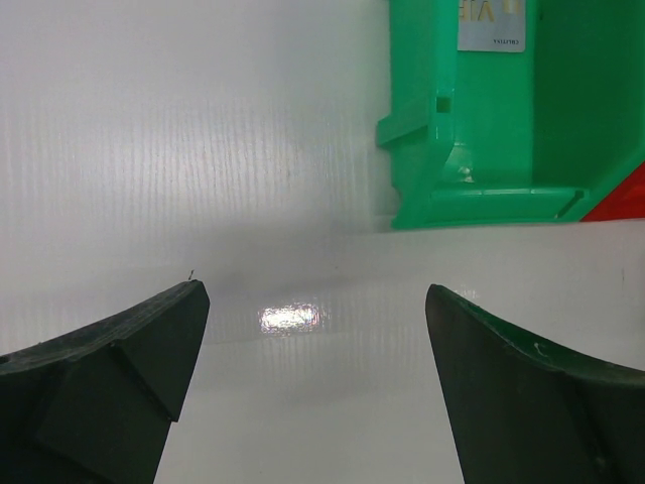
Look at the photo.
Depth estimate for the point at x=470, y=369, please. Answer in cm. About 10.0 cm.
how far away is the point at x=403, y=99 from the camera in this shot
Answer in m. About 0.214 m.
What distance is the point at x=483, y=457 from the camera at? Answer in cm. About 9.2 cm.
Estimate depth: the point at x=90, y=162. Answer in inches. About 8.3 in.
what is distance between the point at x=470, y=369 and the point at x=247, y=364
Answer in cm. About 16.7 cm.
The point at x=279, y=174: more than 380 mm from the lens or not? No.
